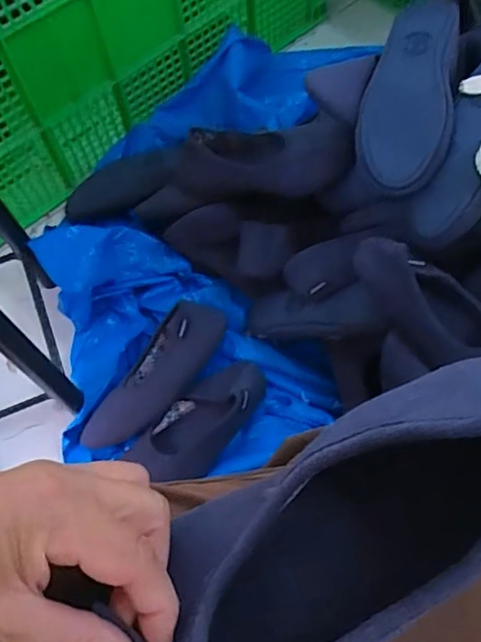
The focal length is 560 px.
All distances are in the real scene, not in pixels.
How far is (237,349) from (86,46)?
1.637 feet

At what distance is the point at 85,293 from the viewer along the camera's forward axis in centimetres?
82.8

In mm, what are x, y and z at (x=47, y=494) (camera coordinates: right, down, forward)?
(-74, 66, 213)

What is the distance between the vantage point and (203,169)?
2.659 ft

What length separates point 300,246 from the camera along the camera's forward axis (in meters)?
0.77

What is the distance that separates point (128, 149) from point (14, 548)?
87.4 centimetres

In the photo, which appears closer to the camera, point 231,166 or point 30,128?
point 231,166

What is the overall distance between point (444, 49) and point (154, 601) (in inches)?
25.99

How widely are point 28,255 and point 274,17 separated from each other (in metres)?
0.67

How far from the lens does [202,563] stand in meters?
0.24

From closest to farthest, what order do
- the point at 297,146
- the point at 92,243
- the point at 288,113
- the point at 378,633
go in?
the point at 378,633, the point at 297,146, the point at 92,243, the point at 288,113

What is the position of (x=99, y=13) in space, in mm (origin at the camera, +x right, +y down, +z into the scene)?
(-203, -444, 828)

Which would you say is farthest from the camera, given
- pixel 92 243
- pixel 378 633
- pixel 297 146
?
pixel 92 243

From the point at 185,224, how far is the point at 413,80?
0.36 m

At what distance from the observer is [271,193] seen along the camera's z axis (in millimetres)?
770

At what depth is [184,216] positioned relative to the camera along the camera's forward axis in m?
0.82

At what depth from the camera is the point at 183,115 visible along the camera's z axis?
0.98 meters

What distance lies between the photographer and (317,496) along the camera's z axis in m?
0.25

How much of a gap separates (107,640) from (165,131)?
88.3cm

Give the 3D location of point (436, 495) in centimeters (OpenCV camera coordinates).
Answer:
(8.0, 7.1, 22.5)

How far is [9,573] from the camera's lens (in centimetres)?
20.2

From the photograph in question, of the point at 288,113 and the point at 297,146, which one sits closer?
the point at 297,146

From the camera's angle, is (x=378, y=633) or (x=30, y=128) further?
(x=30, y=128)
